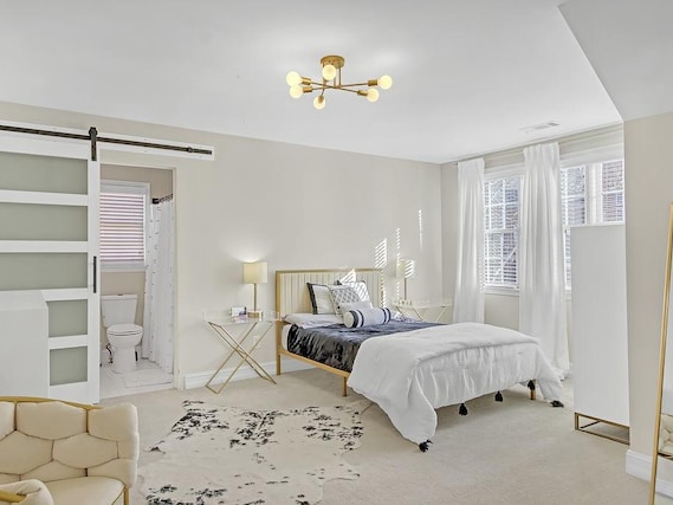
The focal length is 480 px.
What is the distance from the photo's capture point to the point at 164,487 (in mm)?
2640

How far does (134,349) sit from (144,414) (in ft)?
5.29

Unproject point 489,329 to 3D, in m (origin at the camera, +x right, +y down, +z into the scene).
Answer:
(1.34, 0.68, 4.24)

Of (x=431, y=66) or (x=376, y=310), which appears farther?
(x=376, y=310)

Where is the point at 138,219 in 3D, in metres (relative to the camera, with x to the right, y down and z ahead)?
(-2.49, -0.42, 5.97)

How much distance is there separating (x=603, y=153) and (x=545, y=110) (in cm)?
108

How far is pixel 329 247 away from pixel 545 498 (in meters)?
3.62

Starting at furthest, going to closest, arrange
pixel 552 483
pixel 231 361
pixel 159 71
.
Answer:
1. pixel 231 361
2. pixel 159 71
3. pixel 552 483

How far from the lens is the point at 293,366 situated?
17.3ft

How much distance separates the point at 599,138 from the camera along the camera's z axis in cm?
497

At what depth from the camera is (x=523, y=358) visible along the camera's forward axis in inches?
158

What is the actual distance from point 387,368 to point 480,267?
3018mm

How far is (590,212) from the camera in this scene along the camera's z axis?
5.09 m

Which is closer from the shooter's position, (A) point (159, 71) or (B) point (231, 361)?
(A) point (159, 71)

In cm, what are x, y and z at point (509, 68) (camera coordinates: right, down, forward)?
(119, -127, 333)

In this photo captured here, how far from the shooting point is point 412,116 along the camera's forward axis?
4458 mm

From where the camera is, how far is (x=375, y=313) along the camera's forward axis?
4.89 m

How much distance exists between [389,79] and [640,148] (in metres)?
1.51

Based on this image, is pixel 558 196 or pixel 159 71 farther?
pixel 558 196

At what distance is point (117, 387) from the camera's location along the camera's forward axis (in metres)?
4.65

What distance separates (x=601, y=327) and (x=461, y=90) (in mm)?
2043

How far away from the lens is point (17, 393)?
212 cm

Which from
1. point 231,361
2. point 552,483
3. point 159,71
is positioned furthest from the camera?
point 231,361
